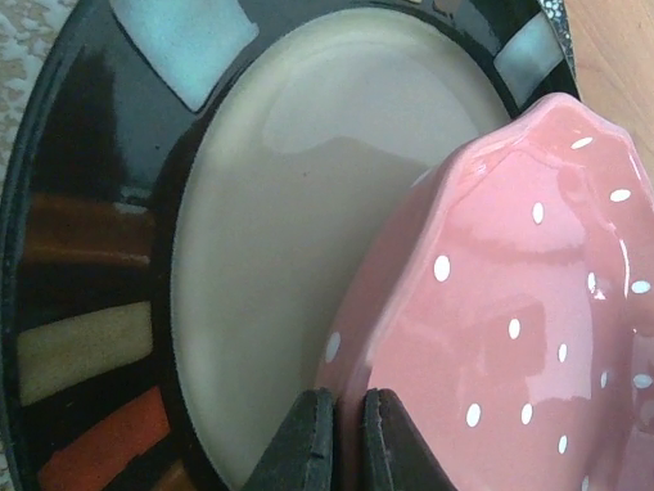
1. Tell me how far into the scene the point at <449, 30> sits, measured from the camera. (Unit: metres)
It's roughly 0.161 m from the lens.
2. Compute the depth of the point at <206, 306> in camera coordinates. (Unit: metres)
Close to 0.120 m.
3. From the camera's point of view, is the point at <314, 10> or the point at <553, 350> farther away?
My answer is the point at <553, 350>.
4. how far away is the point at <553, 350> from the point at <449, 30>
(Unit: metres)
Looks like 0.114 m.
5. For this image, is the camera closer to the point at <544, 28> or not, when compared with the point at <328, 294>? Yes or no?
no
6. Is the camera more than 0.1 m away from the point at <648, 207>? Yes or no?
yes
